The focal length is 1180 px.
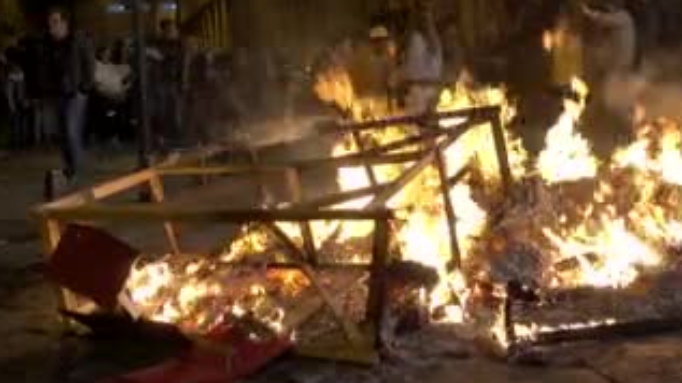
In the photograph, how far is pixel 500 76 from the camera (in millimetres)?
17796

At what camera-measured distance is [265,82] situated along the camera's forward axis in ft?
67.7

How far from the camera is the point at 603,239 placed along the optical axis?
729cm

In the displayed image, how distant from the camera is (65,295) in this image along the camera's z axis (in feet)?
21.2

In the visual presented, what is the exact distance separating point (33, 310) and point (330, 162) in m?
2.02

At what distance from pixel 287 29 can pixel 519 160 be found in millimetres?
37515

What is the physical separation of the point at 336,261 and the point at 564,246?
1.46m

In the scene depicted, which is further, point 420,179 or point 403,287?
point 420,179

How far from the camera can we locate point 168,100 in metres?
20.0

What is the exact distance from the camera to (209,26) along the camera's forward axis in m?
63.1

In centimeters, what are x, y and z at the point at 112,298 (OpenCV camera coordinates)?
(-112, 52, 582)

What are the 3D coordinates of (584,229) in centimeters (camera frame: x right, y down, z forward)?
(152, 23, 740)

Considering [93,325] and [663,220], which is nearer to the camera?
[93,325]

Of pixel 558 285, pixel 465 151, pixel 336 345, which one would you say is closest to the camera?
pixel 336 345

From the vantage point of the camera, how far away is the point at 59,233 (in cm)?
631

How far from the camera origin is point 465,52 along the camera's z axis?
67.5ft

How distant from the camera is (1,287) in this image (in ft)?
26.0

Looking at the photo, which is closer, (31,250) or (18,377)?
(18,377)

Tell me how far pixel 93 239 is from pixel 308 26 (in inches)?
1434

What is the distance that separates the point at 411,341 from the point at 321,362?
1.74 feet

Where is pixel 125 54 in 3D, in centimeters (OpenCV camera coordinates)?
(-436, -277, 2377)

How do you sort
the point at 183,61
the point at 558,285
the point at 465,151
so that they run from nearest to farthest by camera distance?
the point at 558,285
the point at 465,151
the point at 183,61

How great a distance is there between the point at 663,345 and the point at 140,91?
8157 mm
